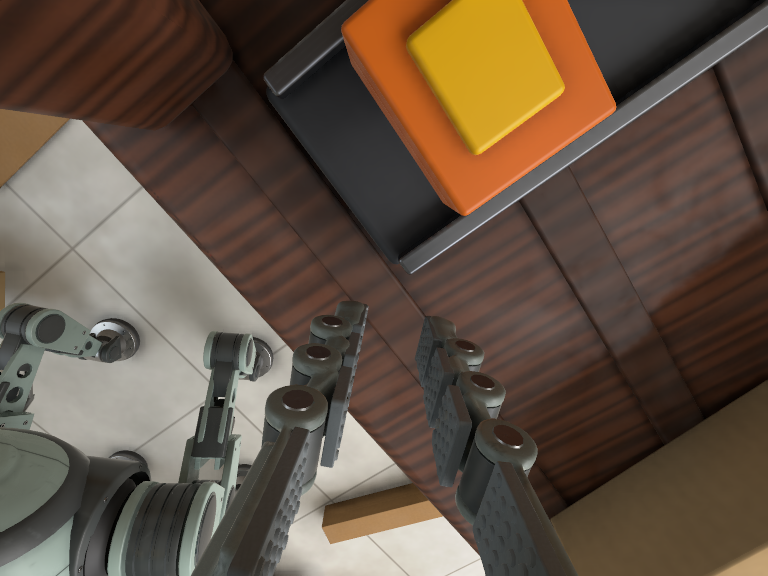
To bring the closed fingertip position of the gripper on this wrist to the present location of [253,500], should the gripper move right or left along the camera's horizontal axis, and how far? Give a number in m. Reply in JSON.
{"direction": "left", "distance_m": 0.026}

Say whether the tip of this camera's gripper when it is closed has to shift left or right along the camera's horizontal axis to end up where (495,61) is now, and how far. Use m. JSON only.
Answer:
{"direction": "right", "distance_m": 0.024}

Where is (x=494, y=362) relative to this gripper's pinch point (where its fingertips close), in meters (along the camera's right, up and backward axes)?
(0.066, -0.021, -0.084)

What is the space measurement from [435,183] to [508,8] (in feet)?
0.154

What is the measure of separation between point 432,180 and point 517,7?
4.9 centimetres

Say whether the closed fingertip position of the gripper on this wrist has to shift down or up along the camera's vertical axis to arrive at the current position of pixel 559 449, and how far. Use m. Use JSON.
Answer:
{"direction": "down", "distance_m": 0.086}

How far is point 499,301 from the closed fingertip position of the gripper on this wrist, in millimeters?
98

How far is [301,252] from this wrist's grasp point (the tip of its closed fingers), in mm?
91

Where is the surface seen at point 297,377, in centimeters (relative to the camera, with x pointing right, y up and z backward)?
(-2.5, -2.6, -10.8)

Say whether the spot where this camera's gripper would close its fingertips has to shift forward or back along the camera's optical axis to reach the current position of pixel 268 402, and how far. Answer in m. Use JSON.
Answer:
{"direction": "back", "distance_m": 0.061}

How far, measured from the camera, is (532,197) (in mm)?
195

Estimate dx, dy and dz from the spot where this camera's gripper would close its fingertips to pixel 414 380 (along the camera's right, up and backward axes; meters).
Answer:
(0.016, -0.033, -0.088)

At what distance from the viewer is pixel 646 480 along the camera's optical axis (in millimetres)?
240

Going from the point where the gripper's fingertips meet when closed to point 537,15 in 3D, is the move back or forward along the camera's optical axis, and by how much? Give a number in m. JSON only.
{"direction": "back", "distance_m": 0.056}

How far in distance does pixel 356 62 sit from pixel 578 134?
66mm

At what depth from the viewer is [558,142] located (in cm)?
10.1

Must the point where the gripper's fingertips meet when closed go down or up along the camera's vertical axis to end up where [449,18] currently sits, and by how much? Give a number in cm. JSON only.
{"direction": "up", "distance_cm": 9.1}

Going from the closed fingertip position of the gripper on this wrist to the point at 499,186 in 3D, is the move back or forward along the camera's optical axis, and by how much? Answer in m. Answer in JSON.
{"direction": "back", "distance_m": 0.042}

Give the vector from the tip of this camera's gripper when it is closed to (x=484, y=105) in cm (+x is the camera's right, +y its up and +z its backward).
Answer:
(2.2, 7.3, 5.3)

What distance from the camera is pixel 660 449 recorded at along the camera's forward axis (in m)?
0.247
